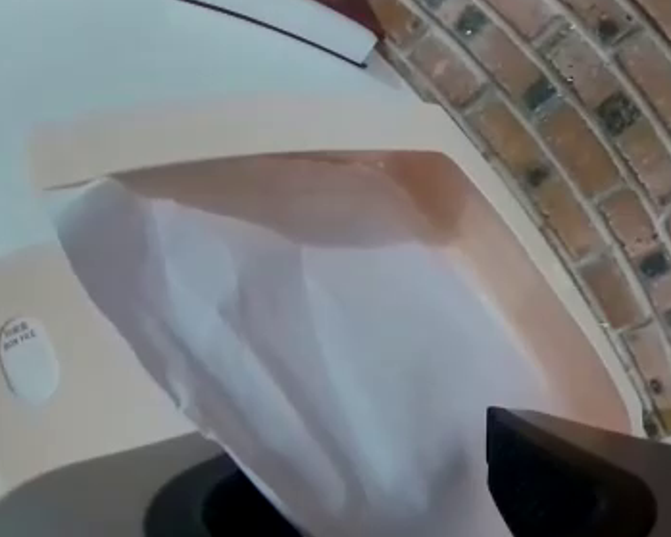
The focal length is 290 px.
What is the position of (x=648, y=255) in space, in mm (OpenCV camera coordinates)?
(385, -20, 233)

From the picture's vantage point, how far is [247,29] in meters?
0.253

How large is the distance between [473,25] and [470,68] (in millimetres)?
57

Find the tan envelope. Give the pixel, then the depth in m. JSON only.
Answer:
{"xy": [498, 272], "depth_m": 0.214}

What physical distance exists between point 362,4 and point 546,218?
0.394m

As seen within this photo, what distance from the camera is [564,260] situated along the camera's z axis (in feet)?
1.052

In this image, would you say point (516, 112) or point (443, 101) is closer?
point (516, 112)

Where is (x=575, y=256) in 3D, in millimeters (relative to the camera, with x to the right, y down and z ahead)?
(319, -18, 307)

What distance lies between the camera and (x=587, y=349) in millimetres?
166

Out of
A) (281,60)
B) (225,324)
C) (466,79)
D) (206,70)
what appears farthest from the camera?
(466,79)

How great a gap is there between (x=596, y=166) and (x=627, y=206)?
6.5 centimetres

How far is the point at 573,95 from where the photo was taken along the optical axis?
0.777ft

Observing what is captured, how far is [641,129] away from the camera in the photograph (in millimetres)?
195

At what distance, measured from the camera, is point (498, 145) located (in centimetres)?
32.7

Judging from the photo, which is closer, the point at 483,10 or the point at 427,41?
the point at 483,10

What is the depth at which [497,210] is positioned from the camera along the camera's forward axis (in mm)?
186

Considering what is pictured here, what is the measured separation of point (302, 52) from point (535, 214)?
0.347 meters

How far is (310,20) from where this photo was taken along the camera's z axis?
0.881 feet
